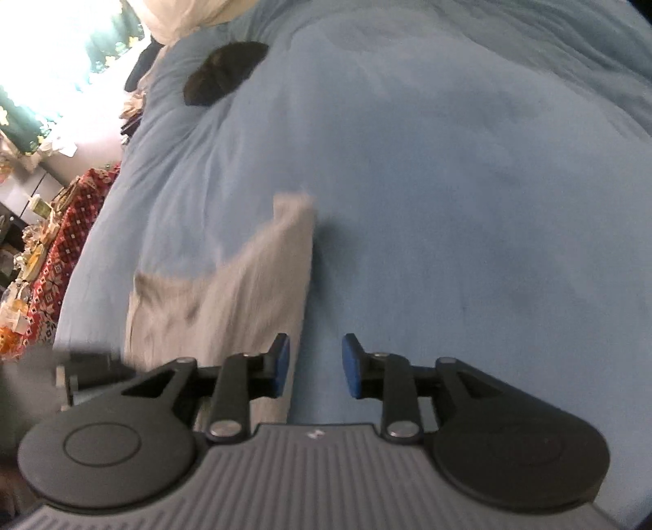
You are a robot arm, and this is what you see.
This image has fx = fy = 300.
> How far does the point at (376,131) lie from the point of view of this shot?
0.258 m
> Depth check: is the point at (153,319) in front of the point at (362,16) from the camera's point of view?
Yes
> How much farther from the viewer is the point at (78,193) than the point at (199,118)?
0.449 m
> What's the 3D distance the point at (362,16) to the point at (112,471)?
0.714 m
